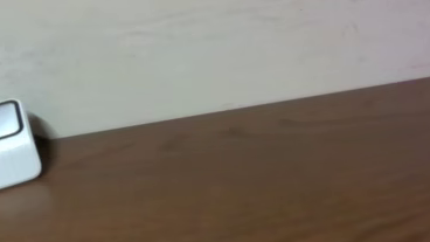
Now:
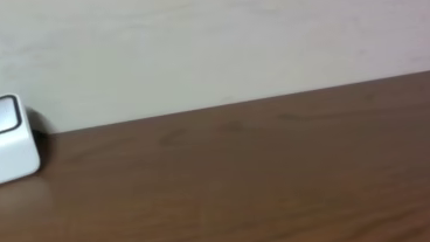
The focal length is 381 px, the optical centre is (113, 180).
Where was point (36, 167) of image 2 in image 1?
[38, 172]
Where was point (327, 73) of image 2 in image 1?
[327, 78]
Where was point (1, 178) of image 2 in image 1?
[3, 183]
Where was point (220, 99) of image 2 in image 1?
[220, 105]
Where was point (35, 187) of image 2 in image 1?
[37, 192]
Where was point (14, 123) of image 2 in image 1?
[16, 128]
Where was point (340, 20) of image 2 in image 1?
[340, 26]
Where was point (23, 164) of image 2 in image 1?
[25, 169]
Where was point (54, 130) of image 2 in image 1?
[55, 135]
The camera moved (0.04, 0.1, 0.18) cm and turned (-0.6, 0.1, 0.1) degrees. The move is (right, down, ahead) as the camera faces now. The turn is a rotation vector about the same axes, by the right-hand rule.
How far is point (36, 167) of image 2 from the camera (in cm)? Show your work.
In image 1: (38, 172)
Lens distortion: small
Corrected for the turn = (38, 172) rotated by (0.6, -0.1, -0.1) degrees = (37, 168)
Shift in x = 37 − 36 = 1 px, too small to triangulate
Depth ≈ 51.3 cm
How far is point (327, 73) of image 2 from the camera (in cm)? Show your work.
In image 1: (327, 78)
Lens distortion: small
Corrected for the turn = (327, 78) rotated by (0.6, -0.1, -0.1) degrees = (327, 73)
Shift in x = 327 − 327 = 0 px, too small to triangulate
Depth ≈ 53.4 cm
